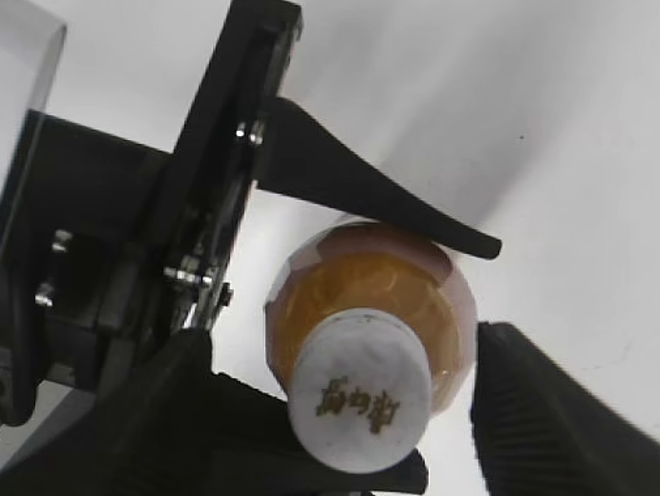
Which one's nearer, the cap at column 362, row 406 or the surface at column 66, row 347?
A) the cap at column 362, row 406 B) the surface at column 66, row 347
A

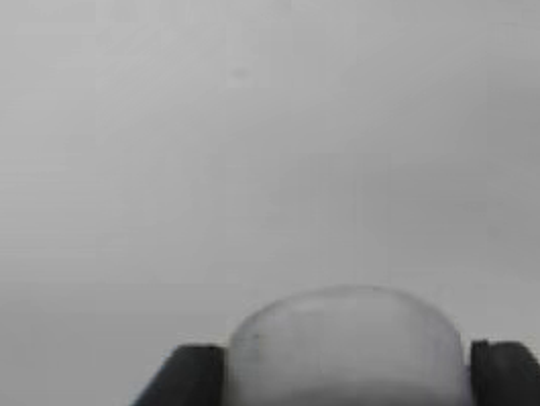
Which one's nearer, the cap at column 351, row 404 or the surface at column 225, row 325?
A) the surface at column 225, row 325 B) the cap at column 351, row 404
B

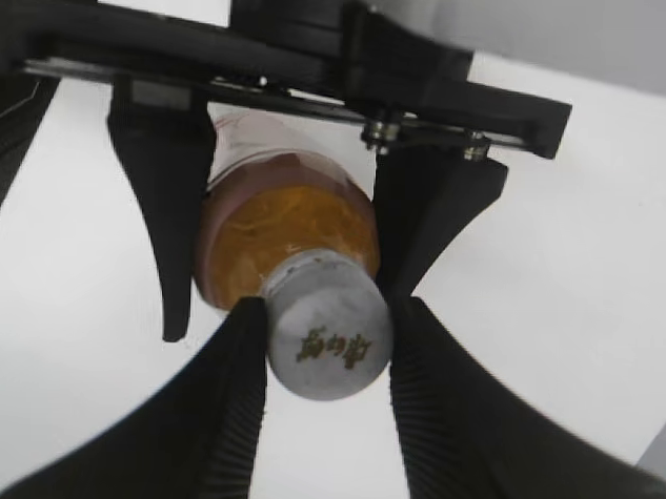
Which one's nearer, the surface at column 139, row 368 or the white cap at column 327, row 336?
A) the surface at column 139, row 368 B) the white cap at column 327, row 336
B

